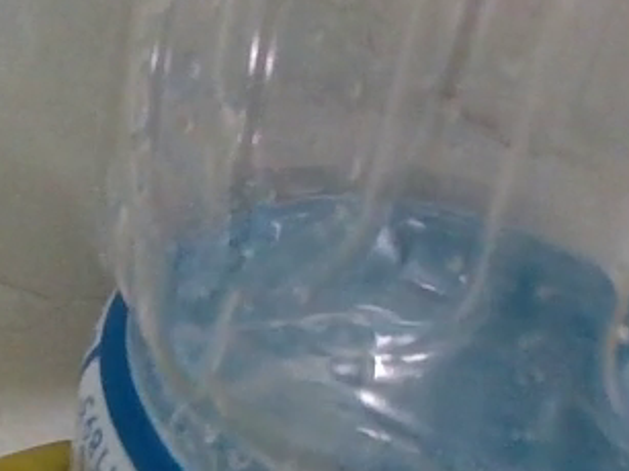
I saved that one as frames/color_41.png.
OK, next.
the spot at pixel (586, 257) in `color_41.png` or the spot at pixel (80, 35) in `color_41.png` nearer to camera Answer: spot at pixel (80, 35) in `color_41.png`
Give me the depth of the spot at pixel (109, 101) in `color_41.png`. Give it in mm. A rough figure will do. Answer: 89
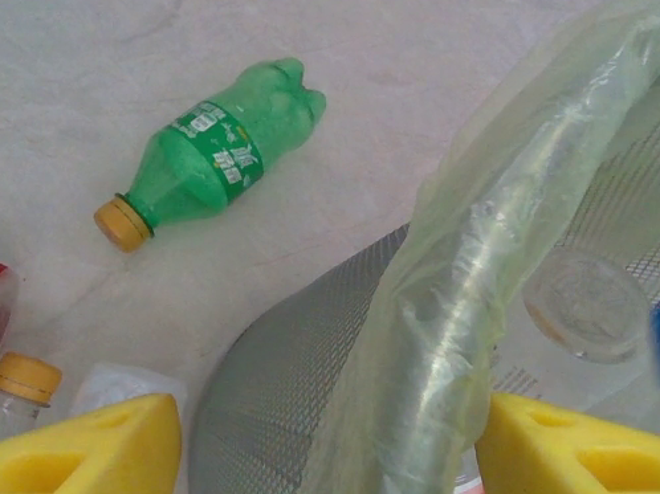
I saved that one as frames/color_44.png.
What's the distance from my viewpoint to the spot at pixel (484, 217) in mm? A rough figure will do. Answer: 75
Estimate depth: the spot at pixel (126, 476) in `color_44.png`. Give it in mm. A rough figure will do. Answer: 71
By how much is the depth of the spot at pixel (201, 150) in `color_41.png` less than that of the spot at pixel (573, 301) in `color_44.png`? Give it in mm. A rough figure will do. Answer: 123
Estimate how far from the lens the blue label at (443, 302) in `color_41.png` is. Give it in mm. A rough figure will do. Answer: 88
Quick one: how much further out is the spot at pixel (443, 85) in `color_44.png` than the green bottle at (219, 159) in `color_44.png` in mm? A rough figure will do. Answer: 157
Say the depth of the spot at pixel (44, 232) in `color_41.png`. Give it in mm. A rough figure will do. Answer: 95
